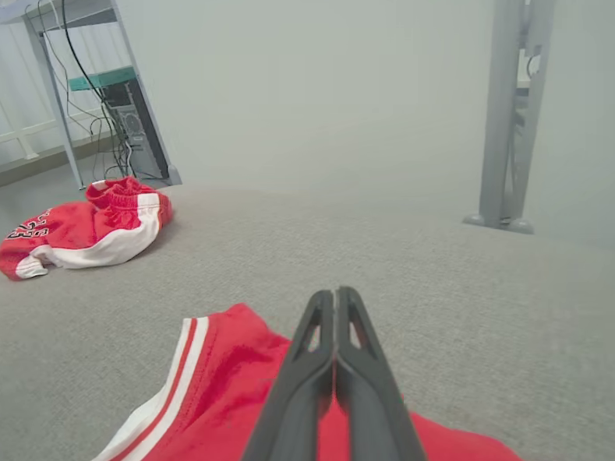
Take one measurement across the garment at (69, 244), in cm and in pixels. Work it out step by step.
True span ~ 17.8 cm
Endpoints: (11, 278), (159, 193)
Span in the image = sqrt((159 - 11)**2 + (278 - 193)**2) = 171 px
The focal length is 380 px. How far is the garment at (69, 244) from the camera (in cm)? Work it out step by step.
Distance = focal length * true span / span in the image = 380 * 17.8 / 171 = 39.6 cm
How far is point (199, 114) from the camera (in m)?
0.975
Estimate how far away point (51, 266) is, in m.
0.416
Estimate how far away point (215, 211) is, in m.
0.490
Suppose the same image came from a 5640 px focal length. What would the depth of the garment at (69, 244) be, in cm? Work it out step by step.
Distance = focal length * true span / span in the image = 5640 * 17.8 / 171 = 587.1 cm
